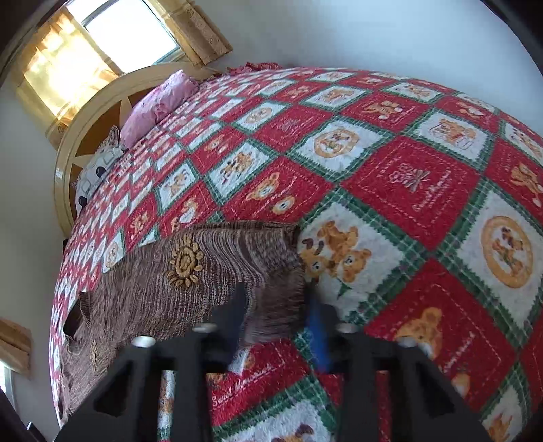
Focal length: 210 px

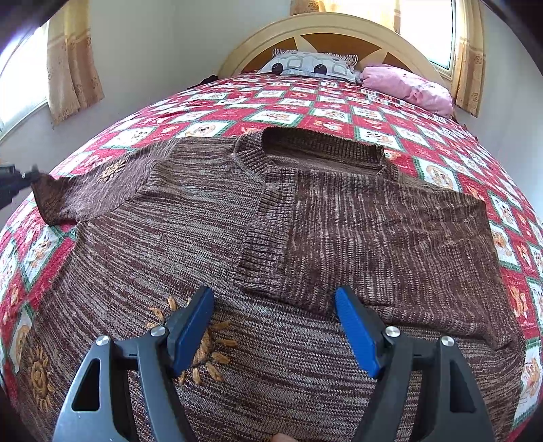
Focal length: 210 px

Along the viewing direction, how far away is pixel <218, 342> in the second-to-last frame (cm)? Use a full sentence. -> Pixel <218, 342> in the second-to-last frame is at a depth of 7.3 centimeters.
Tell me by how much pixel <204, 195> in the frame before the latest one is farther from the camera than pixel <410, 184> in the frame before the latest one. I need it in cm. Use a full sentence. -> The additional distance from the camera to pixel <204, 195> in the frame before the latest one, beyond pixel <410, 184> in the frame before the latest one, is 12.7 centimeters.
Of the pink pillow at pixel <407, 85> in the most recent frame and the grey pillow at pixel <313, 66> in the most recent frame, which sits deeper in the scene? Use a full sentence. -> Of the pink pillow at pixel <407, 85> in the most recent frame and the grey pillow at pixel <313, 66> in the most recent frame, the camera is farther from the grey pillow.
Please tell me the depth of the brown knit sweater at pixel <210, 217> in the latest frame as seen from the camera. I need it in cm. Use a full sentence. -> Relative to the camera, the brown knit sweater at pixel <210, 217> in the latest frame sits at a depth of 15.6 centimeters.
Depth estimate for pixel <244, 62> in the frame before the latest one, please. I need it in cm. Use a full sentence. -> The camera sees pixel <244, 62> in the frame before the latest one at a depth of 125.3 centimeters.
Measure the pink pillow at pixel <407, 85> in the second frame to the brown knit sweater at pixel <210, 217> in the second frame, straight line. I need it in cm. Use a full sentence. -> Between the pink pillow at pixel <407, 85> in the second frame and the brown knit sweater at pixel <210, 217> in the second frame, the distance is 122.1 centimeters.
